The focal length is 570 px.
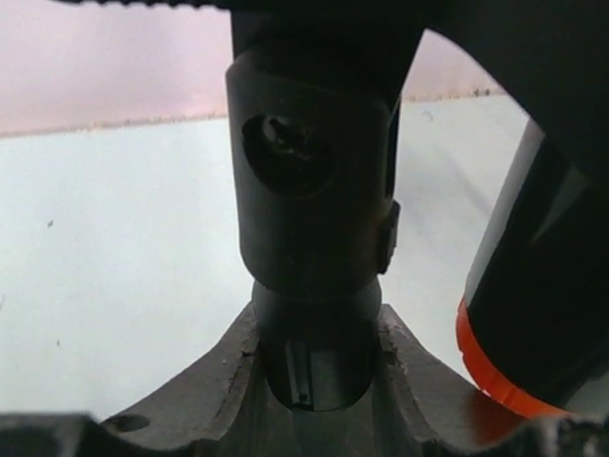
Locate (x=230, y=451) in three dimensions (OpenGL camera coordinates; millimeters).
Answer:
(-9, -27, -70)

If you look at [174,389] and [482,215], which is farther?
[482,215]

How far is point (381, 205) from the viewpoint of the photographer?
0.091 m

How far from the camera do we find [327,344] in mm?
108

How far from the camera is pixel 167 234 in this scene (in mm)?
412

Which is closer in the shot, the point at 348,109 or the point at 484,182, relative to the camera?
the point at 348,109

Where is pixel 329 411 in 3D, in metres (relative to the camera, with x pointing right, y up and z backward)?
(0.005, -0.039, -0.120)

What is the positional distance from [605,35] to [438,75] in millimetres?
557

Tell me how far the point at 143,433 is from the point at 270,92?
0.149 ft

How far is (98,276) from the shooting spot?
380 mm

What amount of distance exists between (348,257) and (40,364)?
29.6 centimetres

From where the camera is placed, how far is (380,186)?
87 mm

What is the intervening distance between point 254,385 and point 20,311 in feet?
1.020

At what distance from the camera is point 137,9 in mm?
454

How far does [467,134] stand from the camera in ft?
1.758

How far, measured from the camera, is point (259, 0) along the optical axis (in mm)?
61

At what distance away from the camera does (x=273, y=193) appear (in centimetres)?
8.4

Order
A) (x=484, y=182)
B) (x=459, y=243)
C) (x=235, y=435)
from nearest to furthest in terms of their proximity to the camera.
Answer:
(x=235, y=435)
(x=459, y=243)
(x=484, y=182)

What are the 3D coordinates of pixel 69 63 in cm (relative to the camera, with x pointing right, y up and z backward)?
(-18.7, 13.2, -46.8)

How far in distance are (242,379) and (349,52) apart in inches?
2.11

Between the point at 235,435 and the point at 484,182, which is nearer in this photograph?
the point at 235,435

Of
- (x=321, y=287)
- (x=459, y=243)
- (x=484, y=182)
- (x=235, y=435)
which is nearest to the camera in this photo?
(x=235, y=435)

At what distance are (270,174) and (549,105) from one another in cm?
4.0
